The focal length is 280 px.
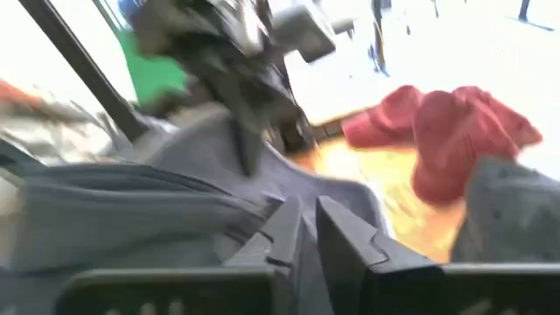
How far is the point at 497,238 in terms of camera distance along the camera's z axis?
344mm

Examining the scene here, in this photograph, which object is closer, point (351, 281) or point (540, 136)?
point (351, 281)

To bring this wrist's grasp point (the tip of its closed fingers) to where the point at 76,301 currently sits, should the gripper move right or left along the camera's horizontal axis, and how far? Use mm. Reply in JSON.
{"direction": "left", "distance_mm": 37}

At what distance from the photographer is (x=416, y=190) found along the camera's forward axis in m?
0.596

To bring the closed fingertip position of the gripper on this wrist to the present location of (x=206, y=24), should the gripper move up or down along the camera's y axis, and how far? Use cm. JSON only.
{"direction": "up", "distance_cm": 11.6}

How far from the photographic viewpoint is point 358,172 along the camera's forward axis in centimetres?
69.9

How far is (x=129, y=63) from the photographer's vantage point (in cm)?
317.0

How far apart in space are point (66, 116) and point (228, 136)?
1700 millimetres

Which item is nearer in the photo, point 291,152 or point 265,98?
point 265,98

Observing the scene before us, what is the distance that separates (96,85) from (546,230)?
0.800m

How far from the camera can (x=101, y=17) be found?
308.8 cm

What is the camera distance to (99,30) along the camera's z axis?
306.2cm

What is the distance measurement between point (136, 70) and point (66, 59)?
3020mm

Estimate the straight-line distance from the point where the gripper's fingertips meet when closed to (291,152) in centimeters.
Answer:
72.4

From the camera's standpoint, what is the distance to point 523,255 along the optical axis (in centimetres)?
32.1

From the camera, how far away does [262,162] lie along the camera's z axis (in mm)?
237

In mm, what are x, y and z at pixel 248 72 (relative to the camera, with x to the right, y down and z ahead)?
(-29, -67, 221)

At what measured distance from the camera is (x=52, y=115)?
1440 mm

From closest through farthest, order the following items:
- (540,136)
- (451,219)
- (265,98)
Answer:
(265,98)
(540,136)
(451,219)

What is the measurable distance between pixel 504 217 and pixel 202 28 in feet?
1.306

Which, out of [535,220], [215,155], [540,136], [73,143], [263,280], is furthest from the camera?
[73,143]

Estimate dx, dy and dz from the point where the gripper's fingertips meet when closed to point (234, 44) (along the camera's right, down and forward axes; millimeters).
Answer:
(-51, -110, 118)

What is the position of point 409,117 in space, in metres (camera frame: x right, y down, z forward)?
(0.304, -0.100, 0.695)

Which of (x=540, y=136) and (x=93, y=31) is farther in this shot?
(x=93, y=31)

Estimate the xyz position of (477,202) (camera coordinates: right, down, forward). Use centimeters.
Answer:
(26.0, 6.0, 38.1)

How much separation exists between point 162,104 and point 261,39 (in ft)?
0.380

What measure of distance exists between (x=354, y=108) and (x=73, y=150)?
1.428 meters
